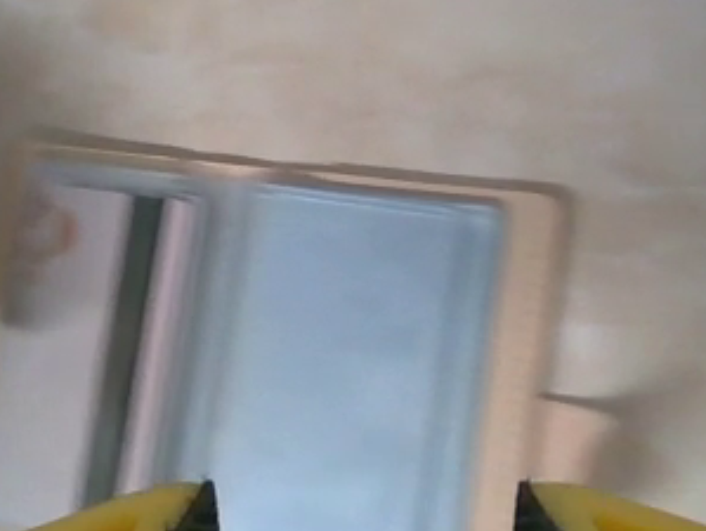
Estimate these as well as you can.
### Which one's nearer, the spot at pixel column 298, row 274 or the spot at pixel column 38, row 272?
spot at pixel column 298, row 274

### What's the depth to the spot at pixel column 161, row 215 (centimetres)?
24.3

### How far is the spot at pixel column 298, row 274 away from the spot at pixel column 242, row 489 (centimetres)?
5.2

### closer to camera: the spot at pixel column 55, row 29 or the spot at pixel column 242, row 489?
spot at pixel column 242, row 489

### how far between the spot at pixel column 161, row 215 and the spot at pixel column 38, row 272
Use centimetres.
4.5

